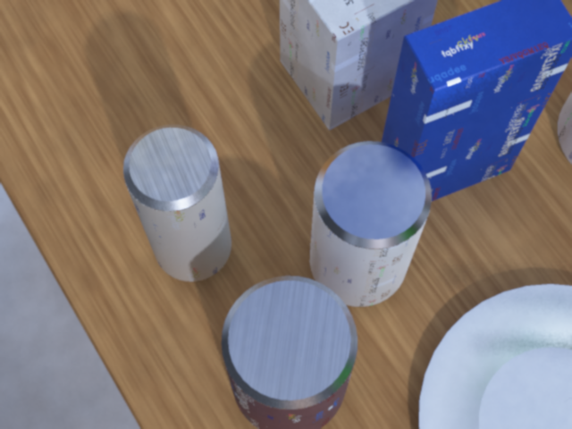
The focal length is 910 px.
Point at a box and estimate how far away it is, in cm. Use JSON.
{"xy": [476, 88], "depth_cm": 49.4}
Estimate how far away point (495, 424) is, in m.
0.578
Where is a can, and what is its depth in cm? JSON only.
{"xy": [289, 353], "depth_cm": 48.7}
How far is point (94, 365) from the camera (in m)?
1.411
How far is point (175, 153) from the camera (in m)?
0.505
